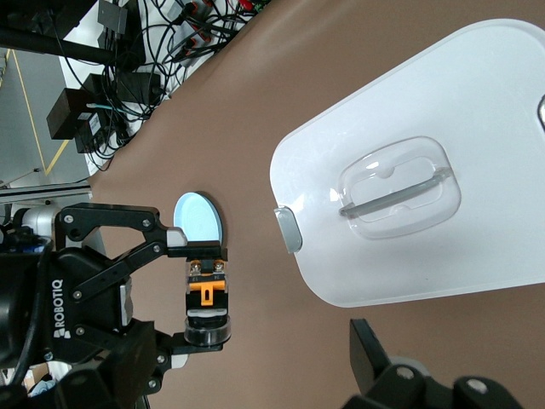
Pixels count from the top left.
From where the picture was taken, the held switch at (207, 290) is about 0.25 m away.
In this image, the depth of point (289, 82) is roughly 0.60 m.
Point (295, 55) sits 0.59 m from the camera.
